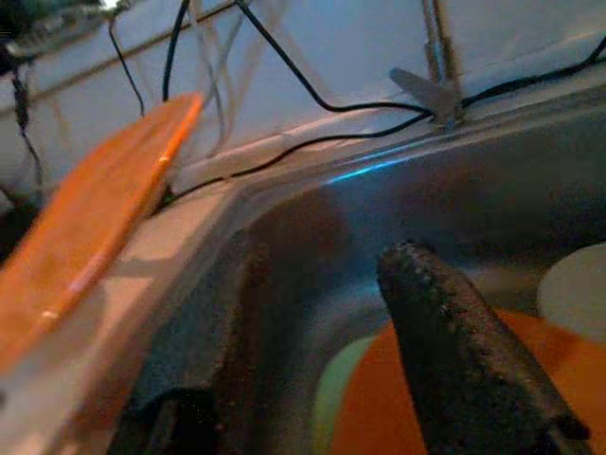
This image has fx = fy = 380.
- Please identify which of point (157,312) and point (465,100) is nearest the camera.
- point (157,312)
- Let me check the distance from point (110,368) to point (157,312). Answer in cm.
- 5 centimeters
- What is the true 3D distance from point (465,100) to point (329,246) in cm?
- 23 centimeters
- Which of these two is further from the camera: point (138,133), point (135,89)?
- point (135,89)
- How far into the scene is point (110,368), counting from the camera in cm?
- 26 centimeters
